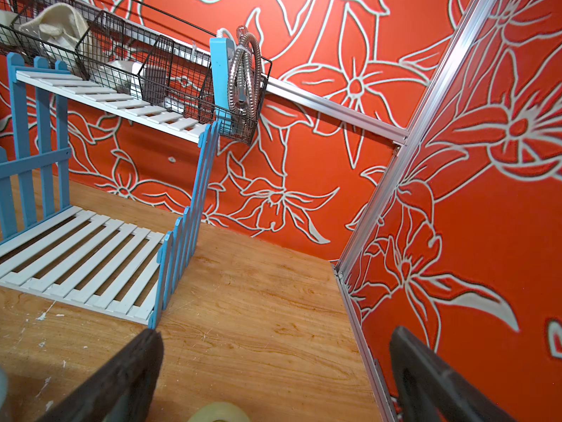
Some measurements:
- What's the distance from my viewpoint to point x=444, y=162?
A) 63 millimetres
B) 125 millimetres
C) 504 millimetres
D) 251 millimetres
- C
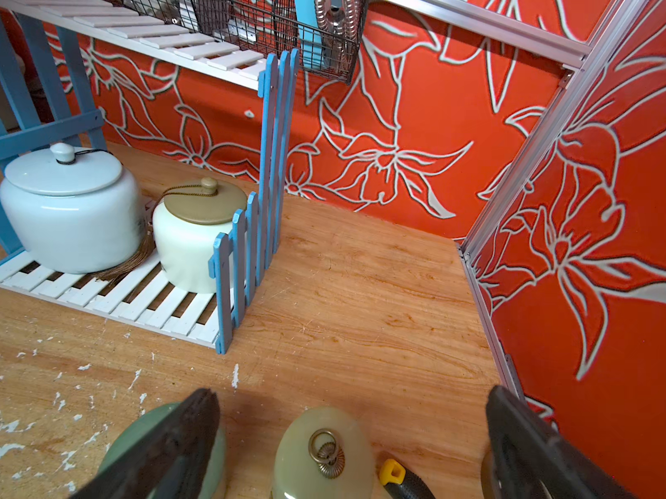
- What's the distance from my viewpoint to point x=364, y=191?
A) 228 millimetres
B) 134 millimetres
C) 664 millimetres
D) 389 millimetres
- C
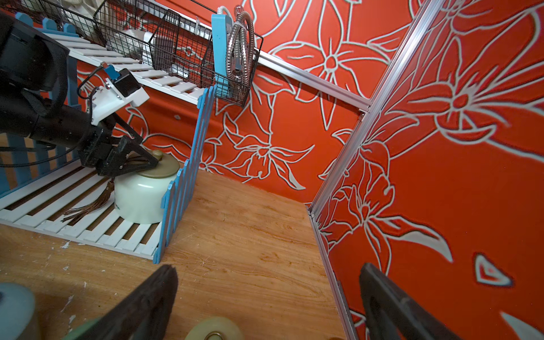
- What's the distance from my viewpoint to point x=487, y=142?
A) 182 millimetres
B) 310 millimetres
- B
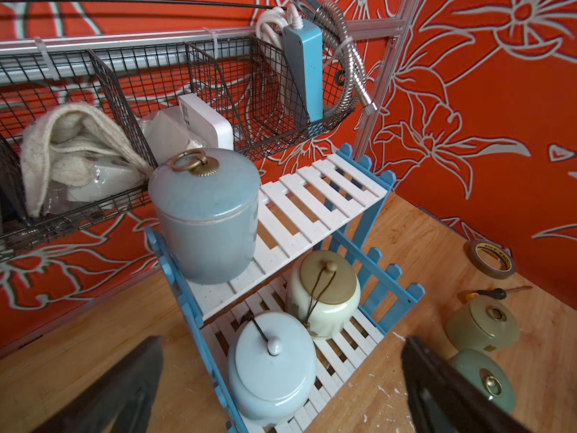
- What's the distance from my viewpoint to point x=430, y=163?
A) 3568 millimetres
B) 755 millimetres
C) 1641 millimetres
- B
